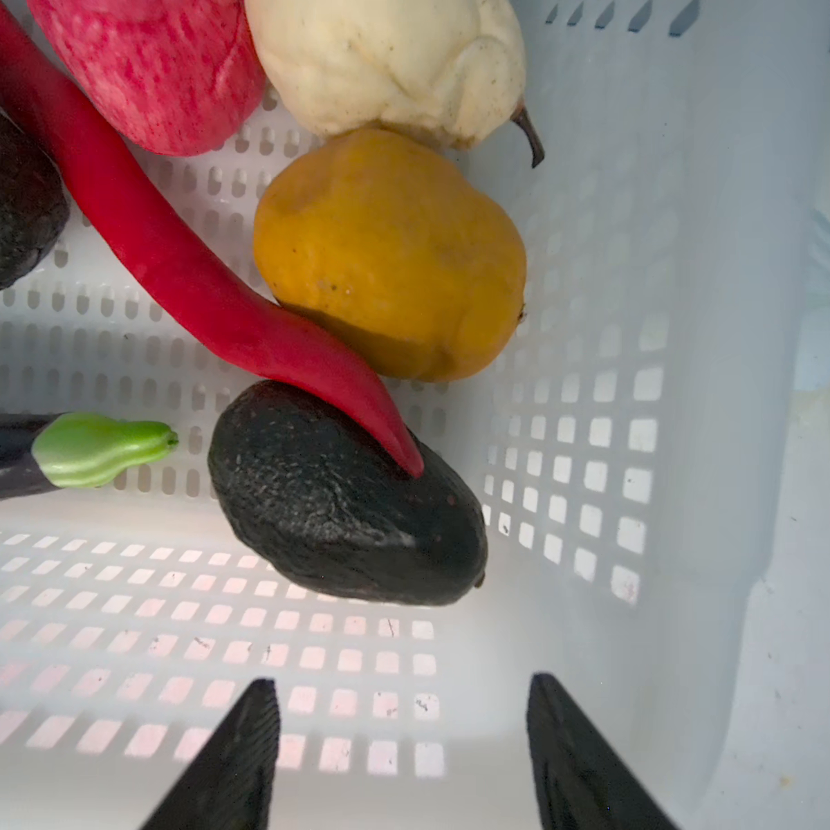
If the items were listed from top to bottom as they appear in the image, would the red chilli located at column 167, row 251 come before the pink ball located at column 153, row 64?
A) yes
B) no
B) no

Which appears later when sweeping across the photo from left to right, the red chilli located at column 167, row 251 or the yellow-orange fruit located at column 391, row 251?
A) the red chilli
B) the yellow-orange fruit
B) the yellow-orange fruit

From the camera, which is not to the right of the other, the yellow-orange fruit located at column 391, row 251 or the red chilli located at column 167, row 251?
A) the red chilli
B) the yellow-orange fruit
A) the red chilli

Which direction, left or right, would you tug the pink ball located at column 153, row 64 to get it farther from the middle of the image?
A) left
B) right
A) left

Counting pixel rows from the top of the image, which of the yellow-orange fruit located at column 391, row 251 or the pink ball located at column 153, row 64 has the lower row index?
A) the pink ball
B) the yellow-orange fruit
A) the pink ball

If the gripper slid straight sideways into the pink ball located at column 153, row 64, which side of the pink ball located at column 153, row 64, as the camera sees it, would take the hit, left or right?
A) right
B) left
A) right

